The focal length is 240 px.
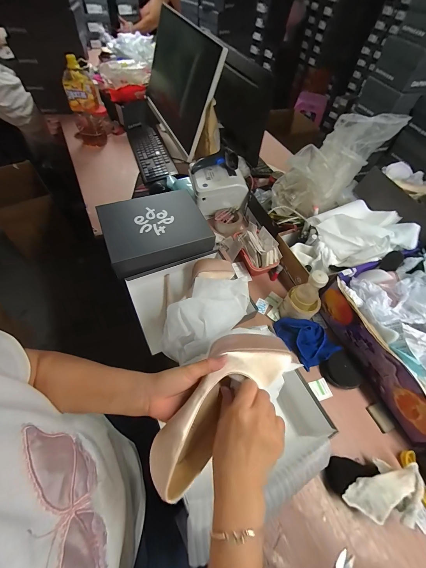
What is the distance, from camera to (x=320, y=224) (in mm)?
647

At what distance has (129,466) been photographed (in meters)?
0.415

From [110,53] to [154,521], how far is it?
1.819m

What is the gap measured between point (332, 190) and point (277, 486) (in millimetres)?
742

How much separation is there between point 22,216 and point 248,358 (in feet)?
5.185

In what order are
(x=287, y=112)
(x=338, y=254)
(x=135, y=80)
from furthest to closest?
(x=287, y=112) → (x=135, y=80) → (x=338, y=254)

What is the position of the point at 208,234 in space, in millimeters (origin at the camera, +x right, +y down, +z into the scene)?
(-12, -143, 686)

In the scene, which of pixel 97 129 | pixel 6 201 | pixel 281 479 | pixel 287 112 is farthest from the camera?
pixel 287 112

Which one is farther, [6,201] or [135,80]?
[6,201]

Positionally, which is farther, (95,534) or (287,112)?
(287,112)

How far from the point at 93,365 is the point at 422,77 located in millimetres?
1128

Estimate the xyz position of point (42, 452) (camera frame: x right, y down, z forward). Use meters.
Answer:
(-0.171, 0.169, 0.236)

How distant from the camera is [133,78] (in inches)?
43.25

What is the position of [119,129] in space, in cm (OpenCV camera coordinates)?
(-43.4, -71.8, 109.6)

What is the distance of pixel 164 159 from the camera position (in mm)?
999

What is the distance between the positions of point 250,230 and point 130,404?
606 millimetres

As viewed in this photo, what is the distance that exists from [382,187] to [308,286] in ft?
1.539

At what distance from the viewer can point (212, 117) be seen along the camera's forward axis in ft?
2.691

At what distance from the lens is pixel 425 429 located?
486mm

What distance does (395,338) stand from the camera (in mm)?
504

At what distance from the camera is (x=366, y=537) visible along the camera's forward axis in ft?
1.460

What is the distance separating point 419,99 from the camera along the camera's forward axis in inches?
28.89

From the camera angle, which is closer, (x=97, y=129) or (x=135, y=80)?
(x=97, y=129)
